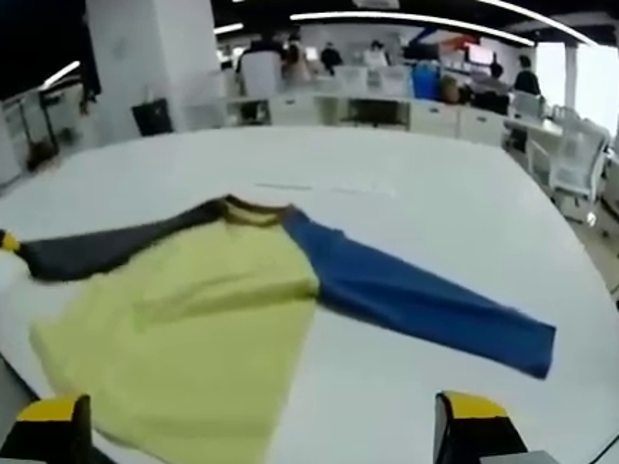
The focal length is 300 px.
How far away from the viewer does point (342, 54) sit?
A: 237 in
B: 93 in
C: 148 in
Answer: A: 237 in
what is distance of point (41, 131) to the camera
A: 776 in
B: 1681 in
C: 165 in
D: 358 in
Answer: C: 165 in
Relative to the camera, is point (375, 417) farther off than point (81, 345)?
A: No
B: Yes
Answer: A: No
